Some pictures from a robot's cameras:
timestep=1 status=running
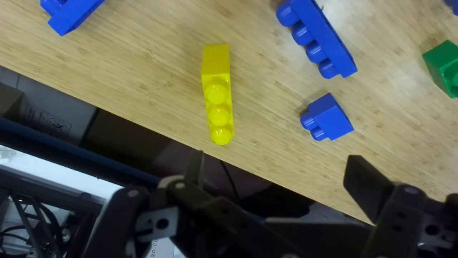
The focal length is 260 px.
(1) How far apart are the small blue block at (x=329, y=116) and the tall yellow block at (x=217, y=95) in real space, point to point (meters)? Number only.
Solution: 0.188
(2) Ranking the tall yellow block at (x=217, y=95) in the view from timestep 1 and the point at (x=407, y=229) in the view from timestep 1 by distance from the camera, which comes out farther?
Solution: tall yellow block at (x=217, y=95) in the view from timestep 1
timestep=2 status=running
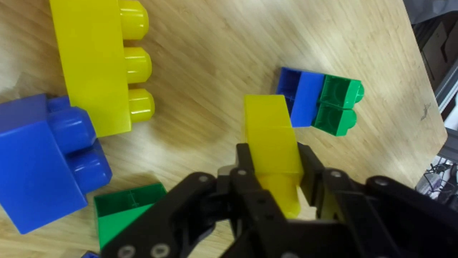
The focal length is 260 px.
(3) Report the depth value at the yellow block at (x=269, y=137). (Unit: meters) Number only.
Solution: 0.161
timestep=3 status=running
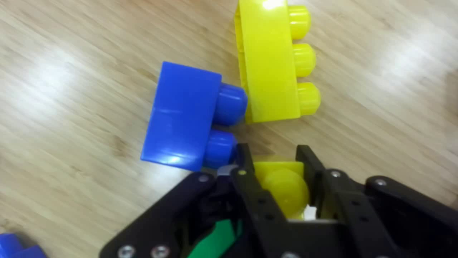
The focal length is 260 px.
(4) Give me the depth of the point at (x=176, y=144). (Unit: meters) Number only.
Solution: 0.164
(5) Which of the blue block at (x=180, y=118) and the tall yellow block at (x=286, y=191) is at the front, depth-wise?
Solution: tall yellow block
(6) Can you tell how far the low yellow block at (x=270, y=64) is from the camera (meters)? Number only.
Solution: 0.195
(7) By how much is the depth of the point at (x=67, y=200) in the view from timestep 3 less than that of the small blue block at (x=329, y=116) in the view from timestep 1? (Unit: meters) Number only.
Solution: 0.165
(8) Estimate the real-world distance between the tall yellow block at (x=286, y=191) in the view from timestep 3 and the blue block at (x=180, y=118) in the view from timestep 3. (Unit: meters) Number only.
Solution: 0.077
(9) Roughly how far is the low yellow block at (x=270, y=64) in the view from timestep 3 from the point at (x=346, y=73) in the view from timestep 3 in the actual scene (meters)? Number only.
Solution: 0.083
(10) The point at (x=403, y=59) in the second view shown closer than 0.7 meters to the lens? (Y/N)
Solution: Y
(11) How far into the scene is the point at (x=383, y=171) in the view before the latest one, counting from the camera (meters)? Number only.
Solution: 0.534
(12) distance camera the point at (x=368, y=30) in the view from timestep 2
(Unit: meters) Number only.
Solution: 0.350
